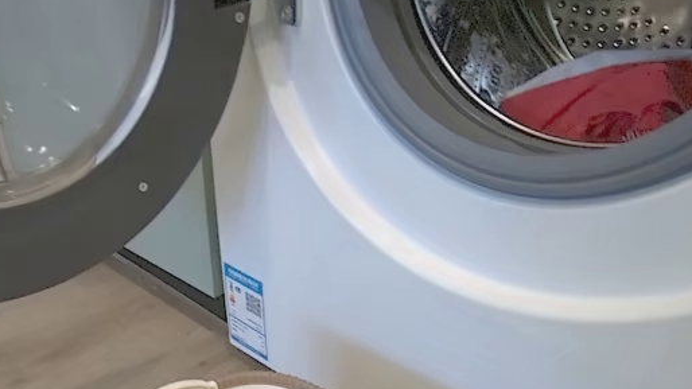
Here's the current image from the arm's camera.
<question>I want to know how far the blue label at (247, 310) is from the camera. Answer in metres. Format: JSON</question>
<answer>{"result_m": 0.770}</answer>
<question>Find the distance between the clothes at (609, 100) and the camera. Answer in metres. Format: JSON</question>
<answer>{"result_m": 0.609}</answer>
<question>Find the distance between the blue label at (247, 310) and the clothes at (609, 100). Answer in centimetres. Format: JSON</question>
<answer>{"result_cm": 40.6}</answer>
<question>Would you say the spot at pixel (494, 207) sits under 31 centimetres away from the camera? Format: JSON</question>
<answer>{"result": false}</answer>
